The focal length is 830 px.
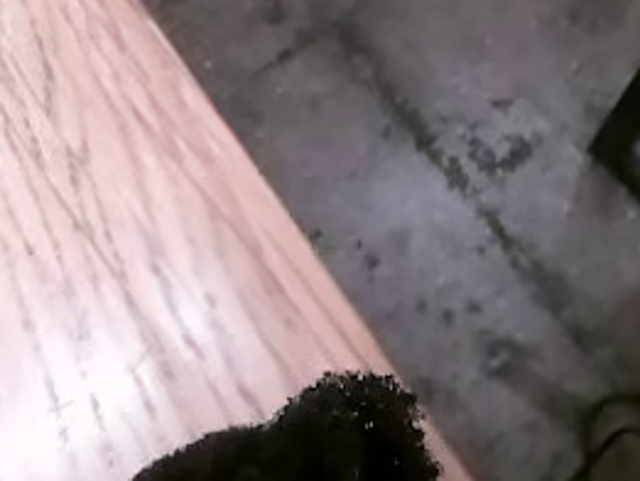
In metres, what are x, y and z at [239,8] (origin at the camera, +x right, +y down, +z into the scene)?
(-0.056, -0.163, 0.571)

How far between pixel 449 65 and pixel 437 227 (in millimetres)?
109

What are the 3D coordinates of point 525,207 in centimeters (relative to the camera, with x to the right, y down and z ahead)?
(13.1, -2.2, 55.4)

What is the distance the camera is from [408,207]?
557mm

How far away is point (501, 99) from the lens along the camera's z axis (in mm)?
558

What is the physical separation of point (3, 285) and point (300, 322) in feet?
0.160

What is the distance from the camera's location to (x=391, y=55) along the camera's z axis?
56.3 cm

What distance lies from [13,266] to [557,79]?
48.3 centimetres

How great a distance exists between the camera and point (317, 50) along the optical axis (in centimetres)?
56.6

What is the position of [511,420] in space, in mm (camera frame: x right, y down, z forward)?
(115, 108, 548)

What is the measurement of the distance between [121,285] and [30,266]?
0.052 ft

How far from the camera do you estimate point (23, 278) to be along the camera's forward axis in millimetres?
133

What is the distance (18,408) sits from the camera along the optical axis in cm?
13.0

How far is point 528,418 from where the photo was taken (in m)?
0.548

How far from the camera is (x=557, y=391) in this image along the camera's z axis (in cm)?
54.8

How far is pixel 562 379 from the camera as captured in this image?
0.548 metres
